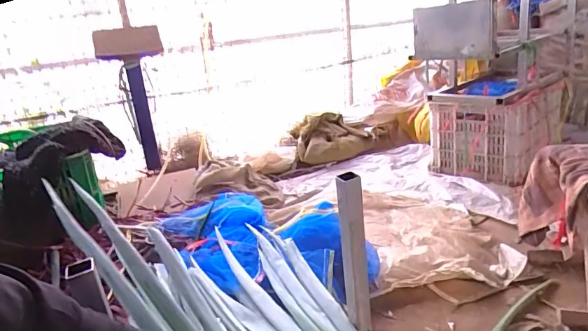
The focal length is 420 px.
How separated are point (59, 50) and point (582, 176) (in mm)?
1594

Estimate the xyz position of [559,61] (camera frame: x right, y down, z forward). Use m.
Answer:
(1.164, -0.455, 1.840)

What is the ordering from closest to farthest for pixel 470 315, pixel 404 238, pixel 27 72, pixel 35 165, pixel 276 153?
1. pixel 470 315
2. pixel 35 165
3. pixel 404 238
4. pixel 27 72
5. pixel 276 153

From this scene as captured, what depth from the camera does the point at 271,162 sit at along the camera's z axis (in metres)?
1.767

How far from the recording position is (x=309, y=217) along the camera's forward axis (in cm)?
110.2

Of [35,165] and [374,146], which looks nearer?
[35,165]

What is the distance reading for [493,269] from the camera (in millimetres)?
1106

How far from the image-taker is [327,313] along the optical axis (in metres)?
0.658

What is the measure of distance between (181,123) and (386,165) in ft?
2.846

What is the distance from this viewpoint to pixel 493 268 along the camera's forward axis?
1.108 m

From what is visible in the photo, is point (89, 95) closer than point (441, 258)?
No

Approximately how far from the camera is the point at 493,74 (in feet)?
6.128

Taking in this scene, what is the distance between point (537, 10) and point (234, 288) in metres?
1.722

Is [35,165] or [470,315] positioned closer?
[470,315]

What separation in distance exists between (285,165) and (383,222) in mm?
527

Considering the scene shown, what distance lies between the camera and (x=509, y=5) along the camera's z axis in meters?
1.828

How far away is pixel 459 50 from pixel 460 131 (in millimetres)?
319

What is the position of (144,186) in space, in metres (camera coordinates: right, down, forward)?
(-0.568, 0.078, 1.595)

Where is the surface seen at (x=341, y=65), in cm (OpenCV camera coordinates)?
(20.4, -43.1, 181.3)

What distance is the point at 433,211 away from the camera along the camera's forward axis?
55.81 inches

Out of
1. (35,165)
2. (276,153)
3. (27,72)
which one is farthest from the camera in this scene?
(276,153)

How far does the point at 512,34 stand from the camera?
158.0 centimetres

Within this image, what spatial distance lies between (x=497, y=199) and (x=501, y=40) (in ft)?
2.008
